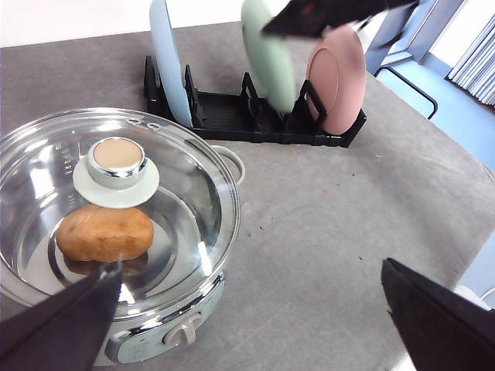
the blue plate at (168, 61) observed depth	0.48 m.
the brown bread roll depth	0.35 m.
